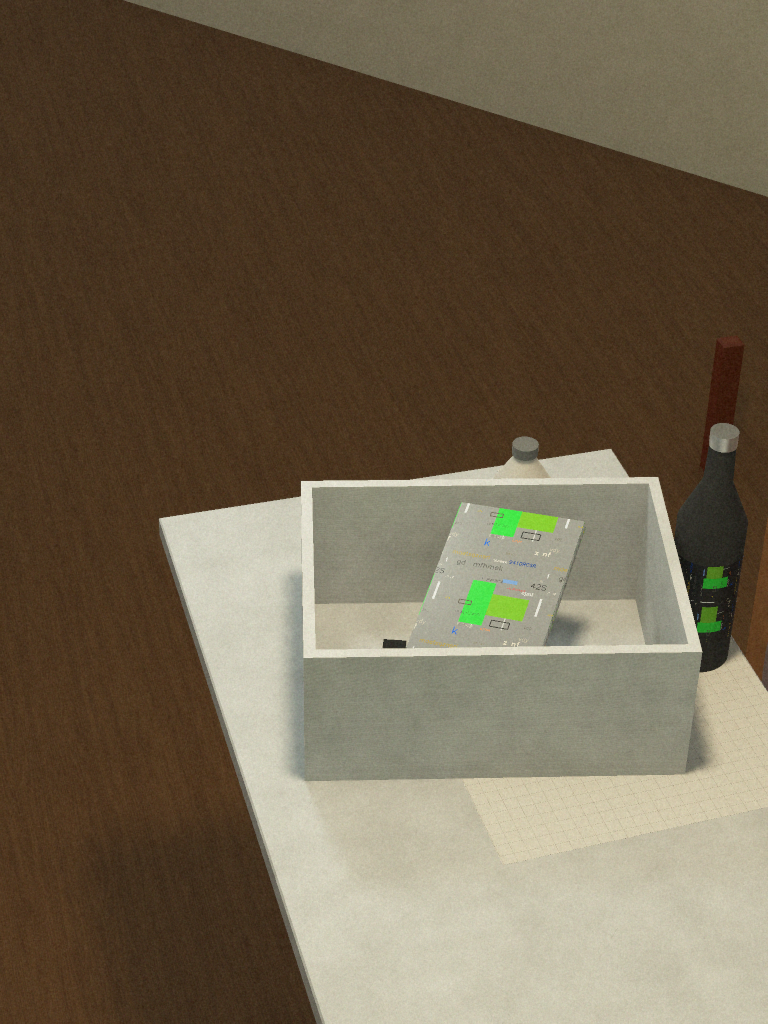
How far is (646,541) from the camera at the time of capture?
230.4 centimetres

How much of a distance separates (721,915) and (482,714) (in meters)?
0.31

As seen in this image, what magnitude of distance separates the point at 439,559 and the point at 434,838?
1.247 feet

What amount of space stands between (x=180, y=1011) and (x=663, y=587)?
1246 mm

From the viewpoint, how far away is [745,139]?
5.11 m

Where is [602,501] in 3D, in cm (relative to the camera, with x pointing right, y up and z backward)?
(24.5, 1.2, -229.7)

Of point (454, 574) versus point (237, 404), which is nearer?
point (454, 574)

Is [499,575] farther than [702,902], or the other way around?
[499,575]

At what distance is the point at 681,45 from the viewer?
5.08 meters

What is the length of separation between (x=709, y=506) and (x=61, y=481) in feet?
7.23

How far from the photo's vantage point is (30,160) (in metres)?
5.25

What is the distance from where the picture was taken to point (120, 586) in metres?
3.87

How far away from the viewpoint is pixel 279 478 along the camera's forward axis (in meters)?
4.16

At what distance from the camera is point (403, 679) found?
206.0cm

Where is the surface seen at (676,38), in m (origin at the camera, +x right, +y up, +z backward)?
(0.726, 1.175, -5.080)

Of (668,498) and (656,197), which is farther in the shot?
(656,197)

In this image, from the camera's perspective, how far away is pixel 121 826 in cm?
336.7

